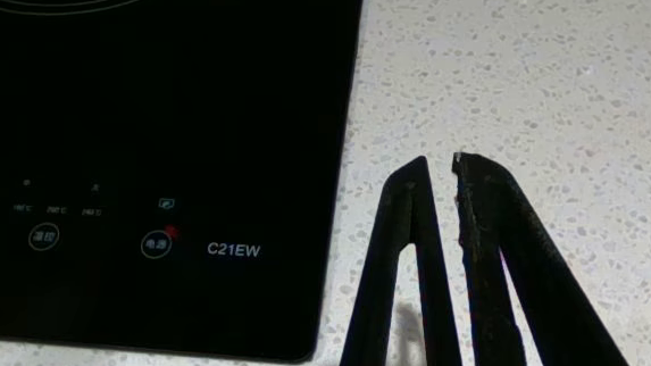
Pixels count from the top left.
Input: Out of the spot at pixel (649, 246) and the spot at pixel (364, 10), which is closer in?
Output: spot at pixel (649, 246)
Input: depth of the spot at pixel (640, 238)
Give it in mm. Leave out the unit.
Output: 287
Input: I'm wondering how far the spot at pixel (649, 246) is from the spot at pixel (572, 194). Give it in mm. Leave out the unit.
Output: 37
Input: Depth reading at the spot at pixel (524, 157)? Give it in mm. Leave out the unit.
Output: 310
